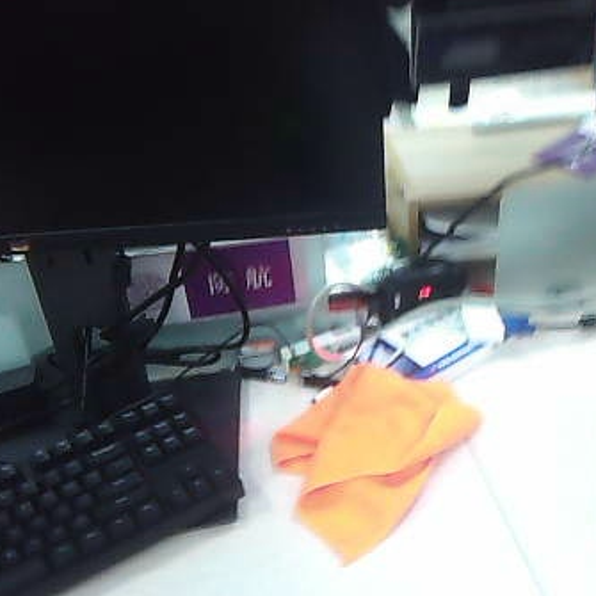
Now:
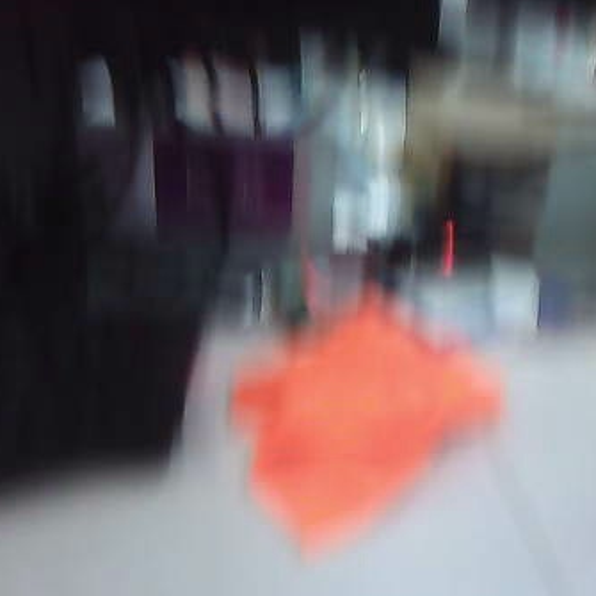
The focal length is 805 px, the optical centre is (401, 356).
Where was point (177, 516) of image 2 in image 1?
[252, 551]
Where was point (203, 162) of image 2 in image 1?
[220, 260]
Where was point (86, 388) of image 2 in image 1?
[170, 467]
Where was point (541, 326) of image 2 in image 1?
[508, 336]
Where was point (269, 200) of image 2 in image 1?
[275, 276]
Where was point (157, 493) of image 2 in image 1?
[235, 534]
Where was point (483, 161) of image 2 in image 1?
[443, 201]
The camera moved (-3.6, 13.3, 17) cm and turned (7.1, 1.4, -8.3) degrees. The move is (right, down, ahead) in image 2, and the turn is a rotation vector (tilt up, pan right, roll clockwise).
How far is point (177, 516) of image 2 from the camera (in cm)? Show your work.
Match in image 1: (252, 551)
Lens distortion: small
Corrected for the turn = (252, 551) rotated by (-7.1, -1.4, 8.3) degrees = (190, 635)
Shift in y = 635 - 516 = 119 px
Pixels from centre = 635 - 356 = 279 px
Depth = (focal length * move down - pixels from centre * move ahead) / shift = (805 * 13.3 - 279 * 17) / 119 = (10706.5 - 4743) / 119 = 5963.5 / 119 = 50.1 cm
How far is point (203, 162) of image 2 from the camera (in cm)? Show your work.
Match in image 1: (220, 260)
Lens distortion: small
Corrected for the turn = (220, 260) rotated by (-7.1, -1.4, 8.3) degrees = (210, 333)
Shift in y = 333 - 162 = 171 px
Pixels from centre = 333 - 356 = -23 px
Depth = (focal length * move down - pixels from centre * move ahead) / shift = (805 * 13.3 - (-23) * 17) / 171 = (10706.5 - (-391)) / 171 = 11097.5 / 171 = 64.9 cm
